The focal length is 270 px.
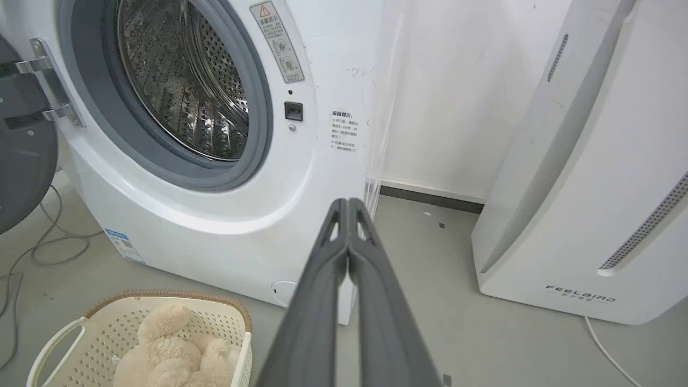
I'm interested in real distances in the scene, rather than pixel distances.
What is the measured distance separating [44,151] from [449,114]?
881 mm

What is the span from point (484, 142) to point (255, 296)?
740 mm

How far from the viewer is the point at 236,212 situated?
46.7 centimetres

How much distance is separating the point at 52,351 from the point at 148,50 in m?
0.643

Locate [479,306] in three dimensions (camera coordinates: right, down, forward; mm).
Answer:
(335, 282, 643)

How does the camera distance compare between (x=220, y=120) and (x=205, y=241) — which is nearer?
(x=205, y=241)

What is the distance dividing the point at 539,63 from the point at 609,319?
0.623 m

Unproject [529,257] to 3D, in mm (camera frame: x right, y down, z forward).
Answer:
(381, 135, 532)

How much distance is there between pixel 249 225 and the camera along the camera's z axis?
0.460 meters

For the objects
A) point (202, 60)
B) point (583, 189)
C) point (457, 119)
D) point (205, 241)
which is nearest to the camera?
point (583, 189)

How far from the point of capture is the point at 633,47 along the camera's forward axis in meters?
0.306

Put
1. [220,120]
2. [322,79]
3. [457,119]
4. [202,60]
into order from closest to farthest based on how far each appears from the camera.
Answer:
[322,79], [202,60], [220,120], [457,119]

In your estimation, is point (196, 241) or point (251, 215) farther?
point (196, 241)

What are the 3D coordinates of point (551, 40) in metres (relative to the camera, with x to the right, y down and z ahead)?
(0.480, -0.348, 0.587)

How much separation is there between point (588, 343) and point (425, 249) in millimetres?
414

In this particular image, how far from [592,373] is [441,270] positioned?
0.366 metres

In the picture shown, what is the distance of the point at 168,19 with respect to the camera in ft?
1.684

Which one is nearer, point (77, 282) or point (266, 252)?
point (266, 252)

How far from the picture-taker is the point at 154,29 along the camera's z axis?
491 mm

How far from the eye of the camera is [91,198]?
0.540 metres

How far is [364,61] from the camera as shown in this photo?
252mm

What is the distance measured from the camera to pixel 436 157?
84.0 centimetres

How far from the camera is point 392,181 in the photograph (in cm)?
94.4
